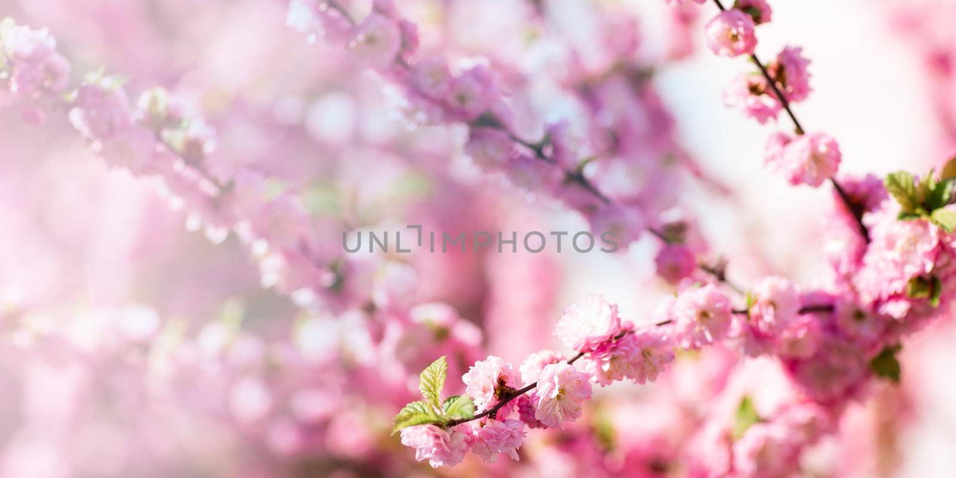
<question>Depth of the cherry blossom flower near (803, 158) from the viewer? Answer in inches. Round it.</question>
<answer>The cherry blossom flower near (803, 158) sits about 14in away.</answer>
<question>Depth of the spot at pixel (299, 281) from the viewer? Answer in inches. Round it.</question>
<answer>The spot at pixel (299, 281) sits about 19in away.</answer>
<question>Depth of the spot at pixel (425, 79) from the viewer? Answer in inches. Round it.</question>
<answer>The spot at pixel (425, 79) sits about 15in away.</answer>
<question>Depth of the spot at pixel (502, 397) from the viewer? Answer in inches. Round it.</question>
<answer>The spot at pixel (502, 397) sits about 12in away.</answer>
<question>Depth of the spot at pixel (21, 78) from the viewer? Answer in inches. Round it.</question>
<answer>The spot at pixel (21, 78) sits about 14in away.</answer>
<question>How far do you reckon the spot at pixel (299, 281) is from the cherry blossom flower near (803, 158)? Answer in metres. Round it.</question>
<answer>Just about 0.28m.</answer>
